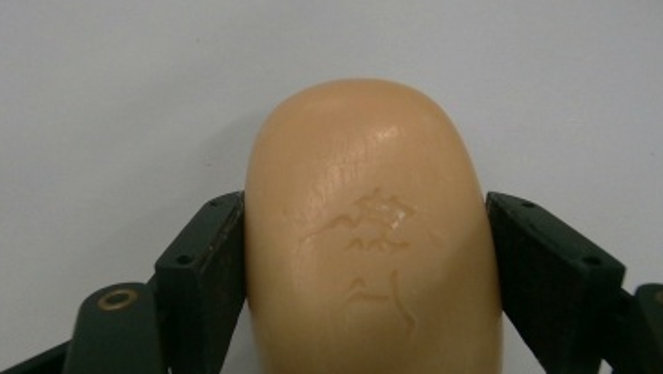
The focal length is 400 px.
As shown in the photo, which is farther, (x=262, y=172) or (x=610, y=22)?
(x=610, y=22)

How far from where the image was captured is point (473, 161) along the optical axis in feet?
0.459

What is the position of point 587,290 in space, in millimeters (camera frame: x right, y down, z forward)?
(43, 17, 66)

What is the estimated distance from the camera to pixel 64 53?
0.145 metres

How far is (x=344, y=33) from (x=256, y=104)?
0.046 m

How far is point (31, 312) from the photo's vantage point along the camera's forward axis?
0.112 meters

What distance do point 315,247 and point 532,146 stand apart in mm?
103

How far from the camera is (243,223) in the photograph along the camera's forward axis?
90 millimetres

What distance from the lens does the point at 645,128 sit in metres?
0.149

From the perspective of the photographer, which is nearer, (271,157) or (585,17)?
(271,157)

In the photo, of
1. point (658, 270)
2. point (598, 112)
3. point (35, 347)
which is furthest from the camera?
point (598, 112)

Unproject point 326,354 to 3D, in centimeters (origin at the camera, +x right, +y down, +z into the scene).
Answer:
(-0.1, 3.2, 7.4)

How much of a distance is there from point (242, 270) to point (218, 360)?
0.020 m

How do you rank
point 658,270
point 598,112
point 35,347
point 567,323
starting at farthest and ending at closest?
point 598,112 > point 658,270 > point 35,347 > point 567,323

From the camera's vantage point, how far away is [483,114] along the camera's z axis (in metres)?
0.147

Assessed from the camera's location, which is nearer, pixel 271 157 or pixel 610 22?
pixel 271 157

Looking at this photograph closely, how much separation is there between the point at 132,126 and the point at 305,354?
0.339 feet

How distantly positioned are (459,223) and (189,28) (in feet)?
0.418

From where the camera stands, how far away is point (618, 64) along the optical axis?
0.159m

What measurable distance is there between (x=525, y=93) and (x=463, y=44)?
31 mm

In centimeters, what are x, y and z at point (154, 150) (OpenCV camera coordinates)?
(-6.0, -1.2, 13.3)

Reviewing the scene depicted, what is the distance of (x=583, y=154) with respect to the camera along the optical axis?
5.64 inches

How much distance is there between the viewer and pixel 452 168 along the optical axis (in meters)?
0.087
